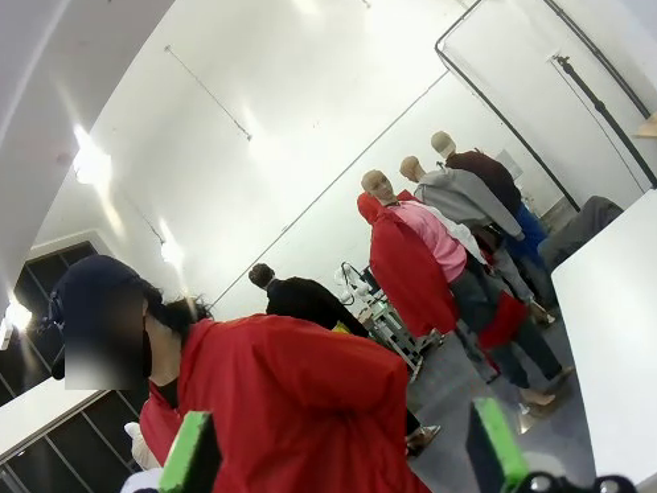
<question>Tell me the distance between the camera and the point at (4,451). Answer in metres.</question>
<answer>Around 4.99 m.</answer>
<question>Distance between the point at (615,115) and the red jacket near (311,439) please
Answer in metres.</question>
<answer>Around 3.35 m.</answer>
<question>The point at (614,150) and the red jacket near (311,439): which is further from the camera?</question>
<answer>The point at (614,150).</answer>
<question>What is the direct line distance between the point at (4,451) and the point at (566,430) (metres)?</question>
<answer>Around 6.63 m.</answer>
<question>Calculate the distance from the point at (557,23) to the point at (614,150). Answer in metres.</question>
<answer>Around 1.03 m.</answer>
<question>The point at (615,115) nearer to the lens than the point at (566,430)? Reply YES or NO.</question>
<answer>NO.</answer>
